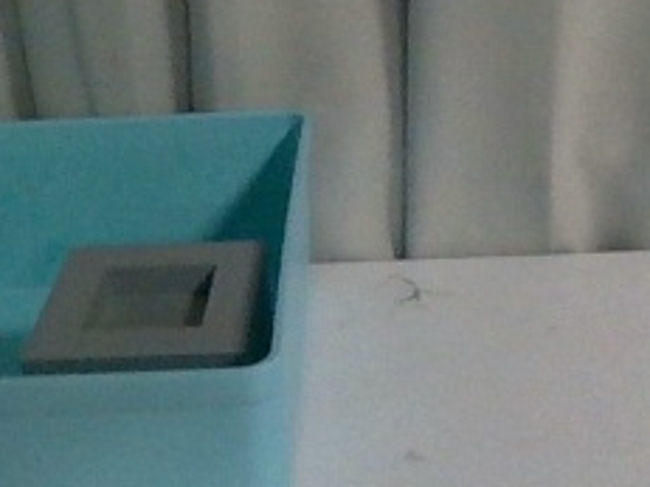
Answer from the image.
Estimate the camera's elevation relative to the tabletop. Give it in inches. 13.2
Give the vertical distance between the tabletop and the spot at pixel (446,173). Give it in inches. 2.3
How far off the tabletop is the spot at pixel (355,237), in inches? 0.7
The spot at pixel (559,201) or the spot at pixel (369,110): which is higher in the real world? spot at pixel (369,110)
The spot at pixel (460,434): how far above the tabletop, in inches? 0.0
